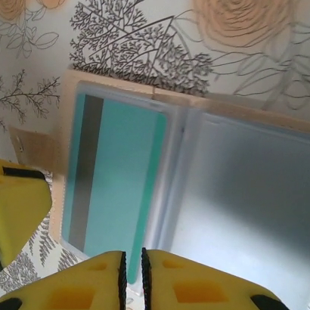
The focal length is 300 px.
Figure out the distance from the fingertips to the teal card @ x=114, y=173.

60 mm

